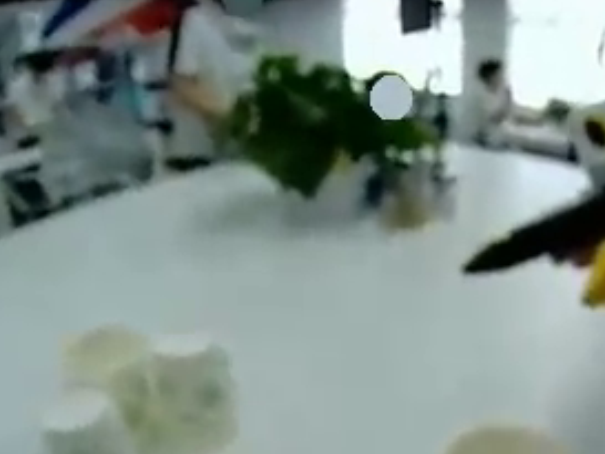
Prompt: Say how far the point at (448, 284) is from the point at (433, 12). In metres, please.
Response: 1.794 m.

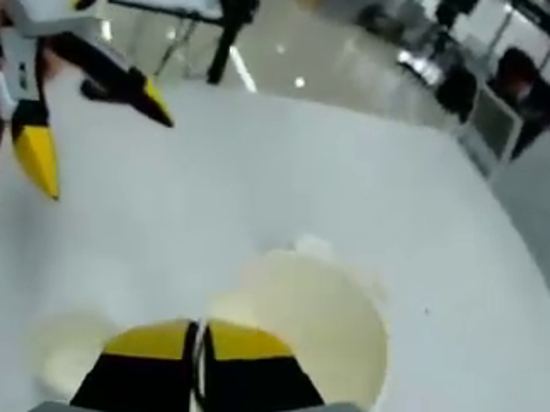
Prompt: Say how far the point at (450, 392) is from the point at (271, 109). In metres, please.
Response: 0.603 m.

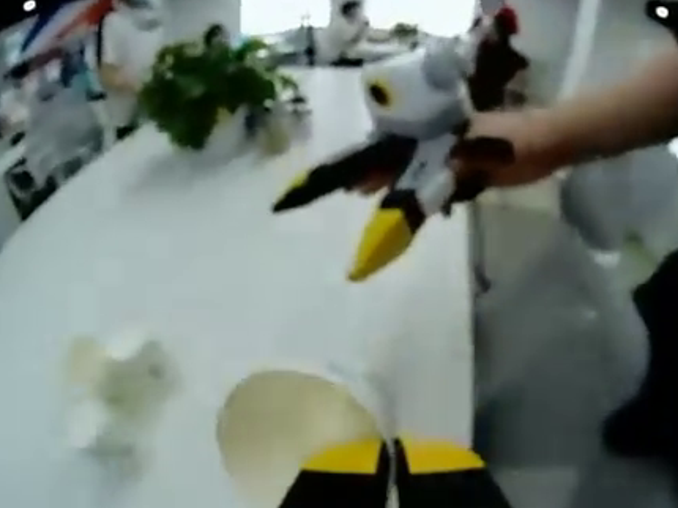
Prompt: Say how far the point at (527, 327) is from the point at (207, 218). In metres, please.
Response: 0.534 m.

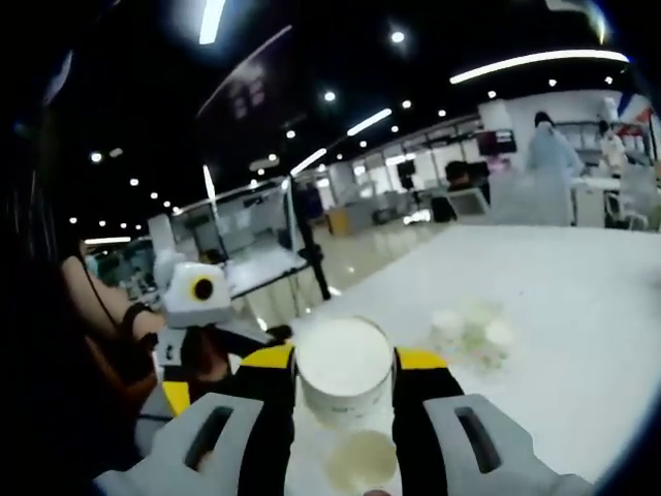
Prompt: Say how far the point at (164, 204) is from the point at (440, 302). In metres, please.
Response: 6.370 m.

